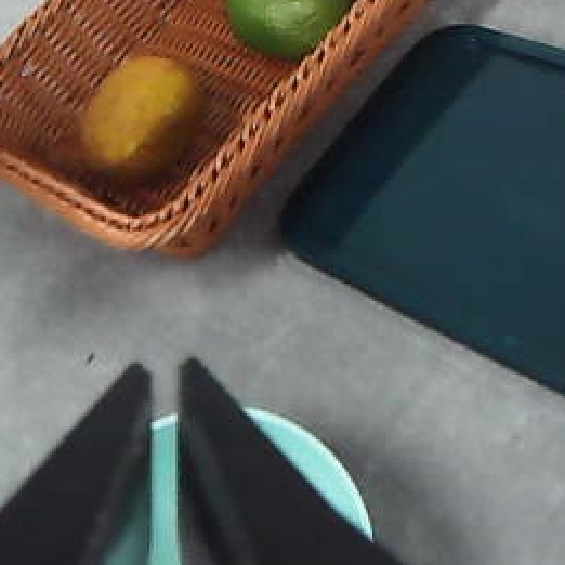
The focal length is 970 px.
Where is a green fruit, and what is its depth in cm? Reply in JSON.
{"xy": [284, 1], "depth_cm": 50.0}
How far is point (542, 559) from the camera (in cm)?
35.1
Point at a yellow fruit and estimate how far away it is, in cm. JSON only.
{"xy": [139, 120], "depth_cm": 49.9}
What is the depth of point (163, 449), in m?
0.39
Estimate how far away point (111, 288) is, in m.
0.50
